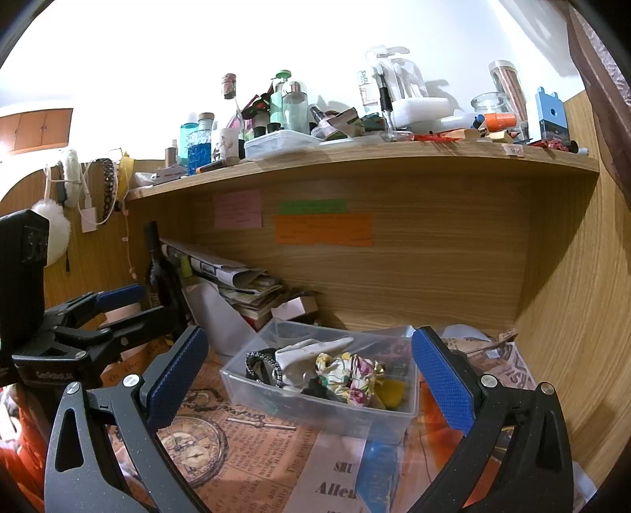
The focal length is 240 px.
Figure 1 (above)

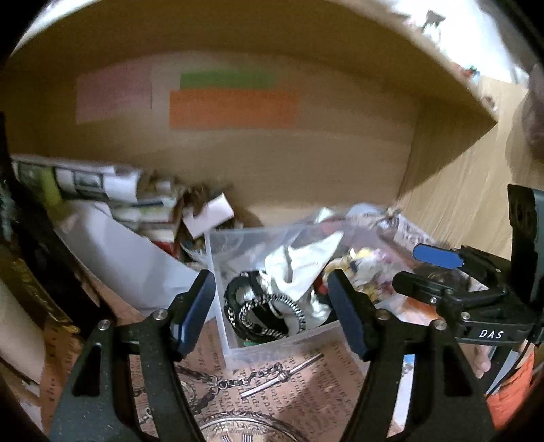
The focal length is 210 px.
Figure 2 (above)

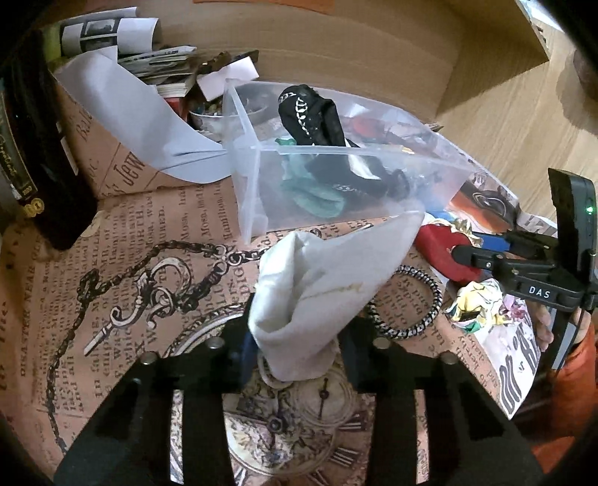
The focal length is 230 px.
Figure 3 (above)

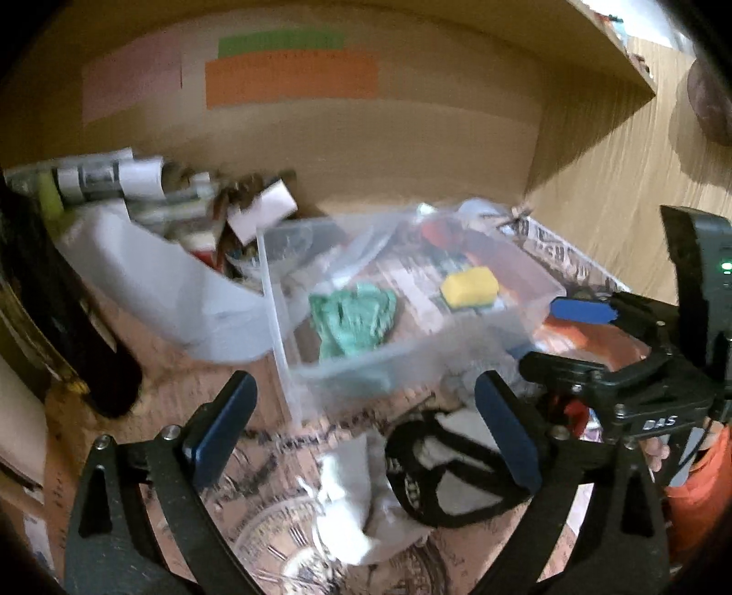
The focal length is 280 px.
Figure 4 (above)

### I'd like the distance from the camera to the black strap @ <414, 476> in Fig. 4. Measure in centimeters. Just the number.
12

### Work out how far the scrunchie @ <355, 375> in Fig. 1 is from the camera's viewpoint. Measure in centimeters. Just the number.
26

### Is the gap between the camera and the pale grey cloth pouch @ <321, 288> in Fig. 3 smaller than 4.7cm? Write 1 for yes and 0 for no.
0

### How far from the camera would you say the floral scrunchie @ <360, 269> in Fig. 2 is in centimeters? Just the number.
20

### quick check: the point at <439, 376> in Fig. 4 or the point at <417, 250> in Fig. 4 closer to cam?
point at <439, 376> in Fig. 4

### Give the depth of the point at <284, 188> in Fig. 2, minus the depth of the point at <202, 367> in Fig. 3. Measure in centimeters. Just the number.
33

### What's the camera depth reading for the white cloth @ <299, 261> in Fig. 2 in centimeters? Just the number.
21

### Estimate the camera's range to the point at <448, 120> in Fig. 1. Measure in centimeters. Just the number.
21

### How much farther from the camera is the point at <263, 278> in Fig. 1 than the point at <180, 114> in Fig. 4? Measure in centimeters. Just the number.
31

